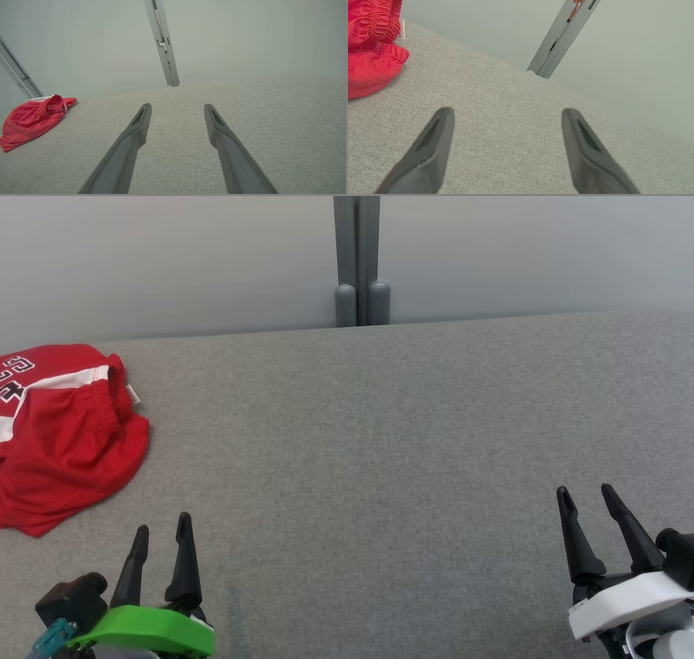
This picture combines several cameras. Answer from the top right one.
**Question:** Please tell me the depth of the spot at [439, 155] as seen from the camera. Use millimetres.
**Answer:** Depth: 83 millimetres.

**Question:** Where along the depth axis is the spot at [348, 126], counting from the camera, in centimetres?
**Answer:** Around 21.2 centimetres.

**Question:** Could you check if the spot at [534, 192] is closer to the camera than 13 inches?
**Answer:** yes

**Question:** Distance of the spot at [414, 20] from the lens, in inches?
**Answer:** 27.1 inches or so.

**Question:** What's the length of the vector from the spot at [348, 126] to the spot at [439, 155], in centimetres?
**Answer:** Approximately 17.5 centimetres.

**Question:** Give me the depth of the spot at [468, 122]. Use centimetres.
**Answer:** Close to 28.4 centimetres.

